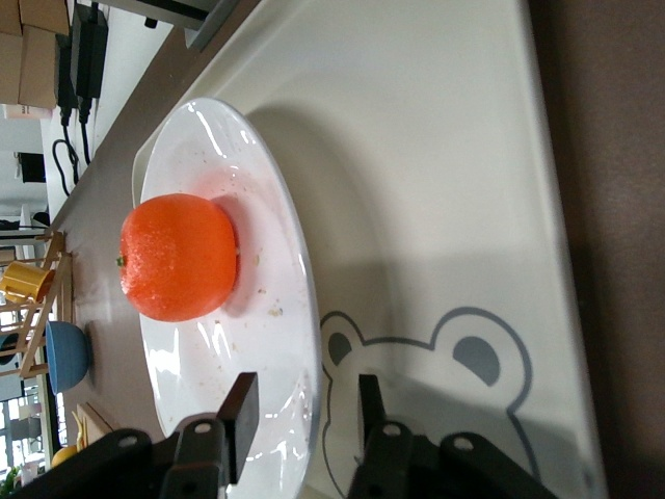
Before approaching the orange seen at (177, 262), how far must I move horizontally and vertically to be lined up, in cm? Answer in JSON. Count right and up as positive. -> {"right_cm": -7.2, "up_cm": 4.8}
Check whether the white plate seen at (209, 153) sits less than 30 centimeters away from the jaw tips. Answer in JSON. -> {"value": true}
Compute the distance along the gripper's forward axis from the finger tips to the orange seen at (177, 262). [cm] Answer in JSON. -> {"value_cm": 5.4}
